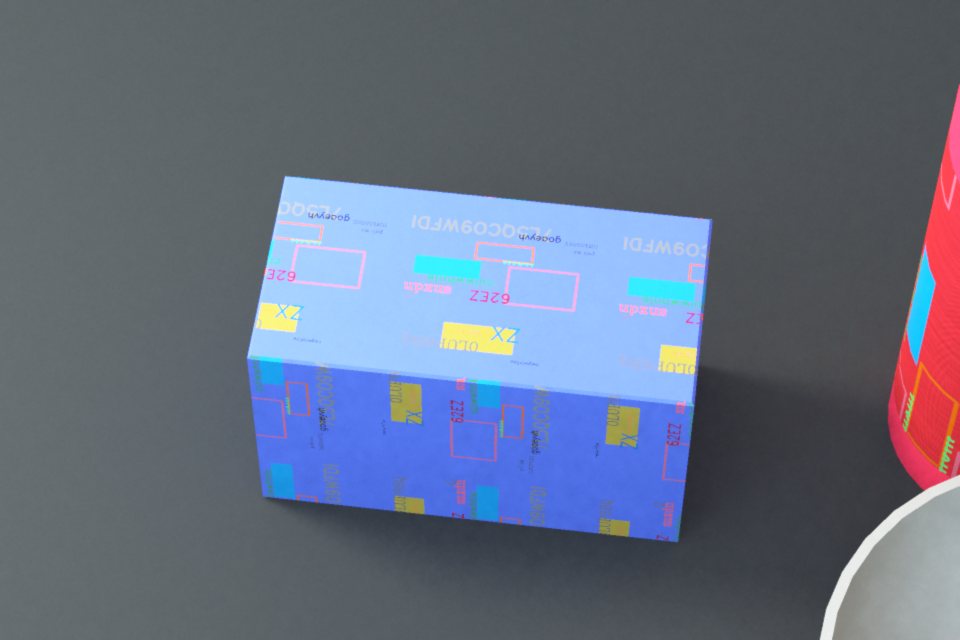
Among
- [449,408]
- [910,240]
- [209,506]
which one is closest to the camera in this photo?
[449,408]

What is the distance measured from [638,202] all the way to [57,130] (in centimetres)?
18.6

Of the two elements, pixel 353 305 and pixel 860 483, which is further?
pixel 860 483

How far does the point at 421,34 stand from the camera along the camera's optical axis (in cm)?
92.3

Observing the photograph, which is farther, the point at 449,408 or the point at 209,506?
the point at 209,506

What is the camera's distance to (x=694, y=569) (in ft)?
2.652

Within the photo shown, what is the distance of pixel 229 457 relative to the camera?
32.66 inches

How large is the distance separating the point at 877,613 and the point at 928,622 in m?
0.019

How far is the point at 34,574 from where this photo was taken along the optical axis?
2.647ft

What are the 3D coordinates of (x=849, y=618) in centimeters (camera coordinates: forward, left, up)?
(76.3, -10.0, -8.1)

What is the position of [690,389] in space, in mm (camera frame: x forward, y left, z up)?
(756, -56, -19)

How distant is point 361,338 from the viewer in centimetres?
76.5

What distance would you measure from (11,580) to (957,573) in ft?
0.876

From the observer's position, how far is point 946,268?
750 mm

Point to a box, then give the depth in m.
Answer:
(479,357), 0.762 m

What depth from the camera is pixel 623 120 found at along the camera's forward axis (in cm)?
90.2

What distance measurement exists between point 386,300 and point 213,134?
14.9 cm

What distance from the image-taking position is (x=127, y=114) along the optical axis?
0.903 meters
